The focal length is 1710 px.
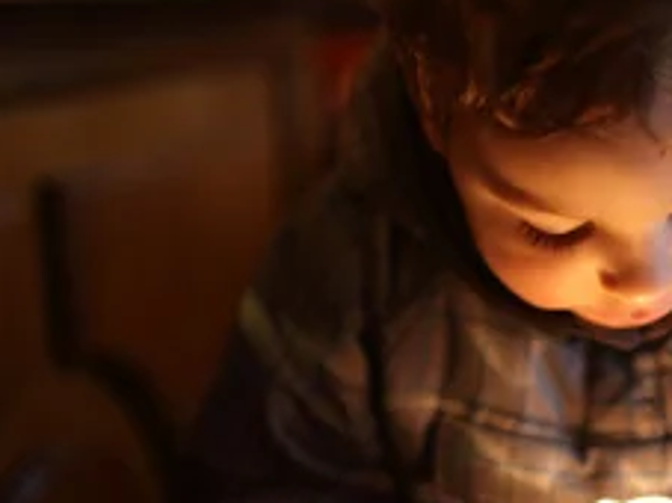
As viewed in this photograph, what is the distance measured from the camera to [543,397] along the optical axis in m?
0.75

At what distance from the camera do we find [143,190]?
52.5 inches

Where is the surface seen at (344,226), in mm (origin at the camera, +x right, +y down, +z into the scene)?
(4, -11, 785)

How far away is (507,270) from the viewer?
0.68 metres

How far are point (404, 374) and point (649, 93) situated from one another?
21 cm

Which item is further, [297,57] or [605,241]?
[297,57]

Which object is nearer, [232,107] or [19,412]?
[19,412]

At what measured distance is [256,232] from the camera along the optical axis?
1.60 meters

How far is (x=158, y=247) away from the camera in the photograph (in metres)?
1.38

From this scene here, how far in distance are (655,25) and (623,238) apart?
85 millimetres

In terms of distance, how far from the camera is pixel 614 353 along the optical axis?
752mm

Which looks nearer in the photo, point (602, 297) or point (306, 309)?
point (602, 297)

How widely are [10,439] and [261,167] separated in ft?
1.90

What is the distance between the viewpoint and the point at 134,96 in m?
1.34

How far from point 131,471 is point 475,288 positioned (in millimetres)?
630

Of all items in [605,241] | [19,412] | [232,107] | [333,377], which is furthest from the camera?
[232,107]

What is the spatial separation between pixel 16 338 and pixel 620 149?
614 mm

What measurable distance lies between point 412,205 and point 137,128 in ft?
2.07

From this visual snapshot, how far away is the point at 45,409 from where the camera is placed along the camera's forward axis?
3.81ft

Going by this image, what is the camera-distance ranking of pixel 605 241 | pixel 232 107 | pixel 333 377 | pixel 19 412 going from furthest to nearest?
pixel 232 107, pixel 19 412, pixel 333 377, pixel 605 241

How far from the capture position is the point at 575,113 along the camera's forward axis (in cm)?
60

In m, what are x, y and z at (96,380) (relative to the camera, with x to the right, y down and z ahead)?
(-0.17, 0.09, 1.25)

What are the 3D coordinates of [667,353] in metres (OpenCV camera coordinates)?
(0.15, 0.04, 0.74)
